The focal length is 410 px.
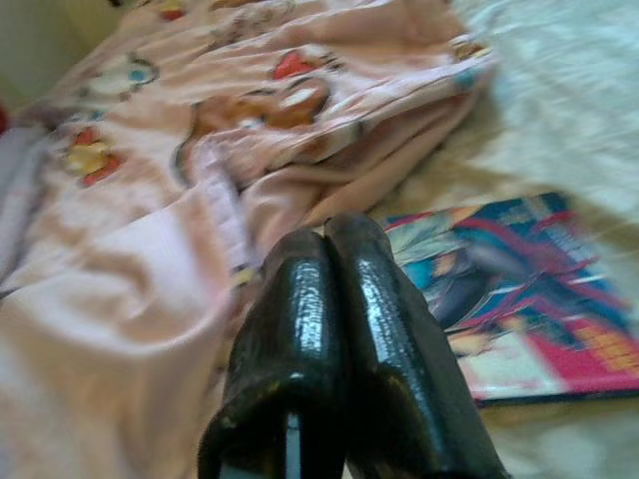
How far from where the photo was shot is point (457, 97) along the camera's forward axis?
1.213ft

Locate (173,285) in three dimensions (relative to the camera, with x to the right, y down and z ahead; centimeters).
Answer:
(-9.0, 3.0, 24.8)

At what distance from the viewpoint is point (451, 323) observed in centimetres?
26.1

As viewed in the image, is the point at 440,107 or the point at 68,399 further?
the point at 440,107

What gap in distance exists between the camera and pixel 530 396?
22.4cm

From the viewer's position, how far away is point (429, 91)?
0.35m

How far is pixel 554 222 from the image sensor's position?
0.968 feet

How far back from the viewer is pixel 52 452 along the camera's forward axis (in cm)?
22.4

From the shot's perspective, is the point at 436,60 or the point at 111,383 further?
the point at 436,60

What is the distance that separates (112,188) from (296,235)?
0.41 metres

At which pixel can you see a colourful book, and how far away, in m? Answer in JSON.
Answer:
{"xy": [519, 300], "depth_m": 0.260}

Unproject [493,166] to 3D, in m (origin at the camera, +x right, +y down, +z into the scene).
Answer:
(0.153, -0.062, 0.347)

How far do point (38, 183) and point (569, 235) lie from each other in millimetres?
556

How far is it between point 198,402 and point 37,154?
47.2cm

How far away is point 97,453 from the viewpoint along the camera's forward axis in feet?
0.73

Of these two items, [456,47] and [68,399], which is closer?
[68,399]

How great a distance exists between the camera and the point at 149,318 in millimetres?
236

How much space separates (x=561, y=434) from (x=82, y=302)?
29.0 centimetres
